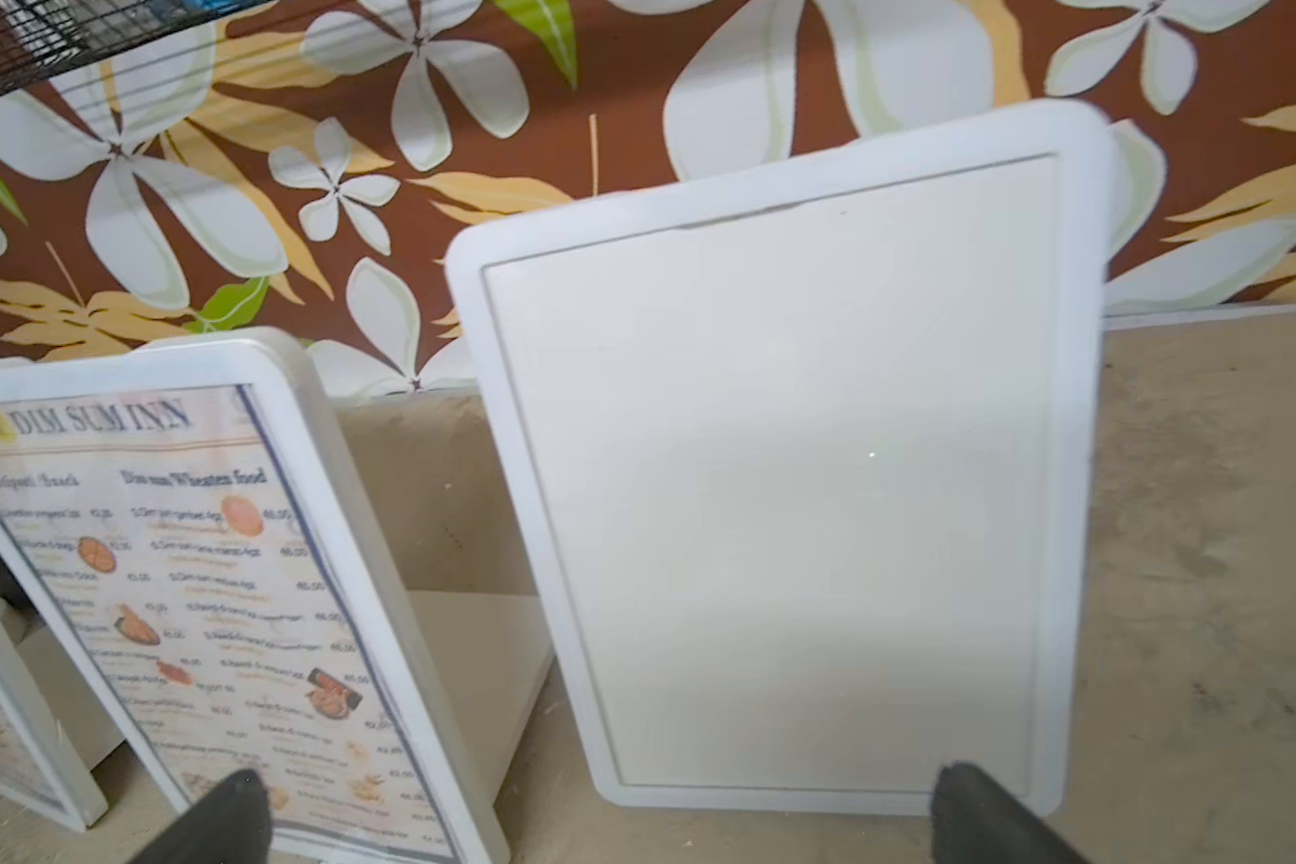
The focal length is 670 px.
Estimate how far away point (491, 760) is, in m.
0.31
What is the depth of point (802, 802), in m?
0.26
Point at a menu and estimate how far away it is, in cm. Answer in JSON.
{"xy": [133, 489], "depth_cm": 21.4}
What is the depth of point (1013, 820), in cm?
8.1
